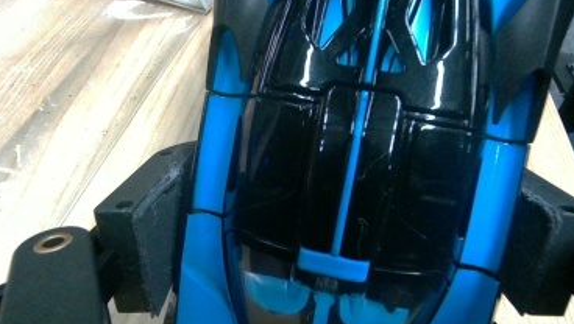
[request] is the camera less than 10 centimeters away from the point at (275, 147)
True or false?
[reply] True
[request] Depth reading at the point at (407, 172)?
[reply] The camera is 6.4 centimeters from the point at (407, 172).
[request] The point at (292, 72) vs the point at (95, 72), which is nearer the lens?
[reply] The point at (292, 72) is the nearer one.
